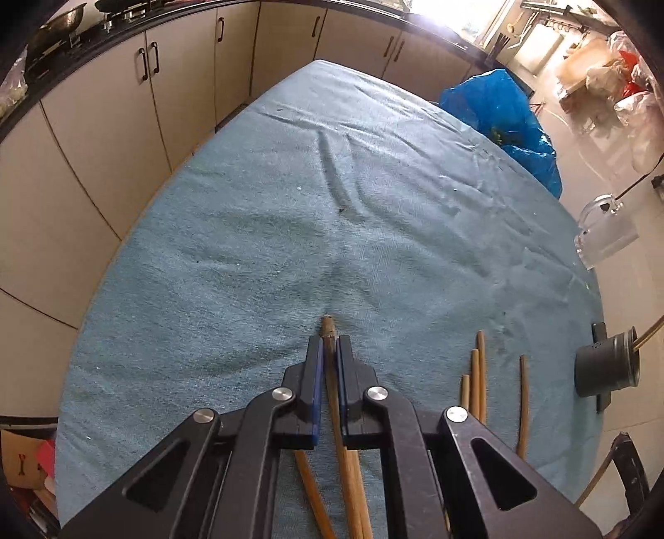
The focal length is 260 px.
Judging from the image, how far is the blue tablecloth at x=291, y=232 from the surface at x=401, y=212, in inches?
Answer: 3.9 inches
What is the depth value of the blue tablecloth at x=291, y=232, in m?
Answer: 0.171 metres
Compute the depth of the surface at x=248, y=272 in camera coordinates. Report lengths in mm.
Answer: 152 millimetres
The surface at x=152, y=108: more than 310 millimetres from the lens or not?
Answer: yes
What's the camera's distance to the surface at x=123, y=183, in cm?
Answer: 64.2 centimetres
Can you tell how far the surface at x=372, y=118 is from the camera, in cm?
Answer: 26.2 centimetres
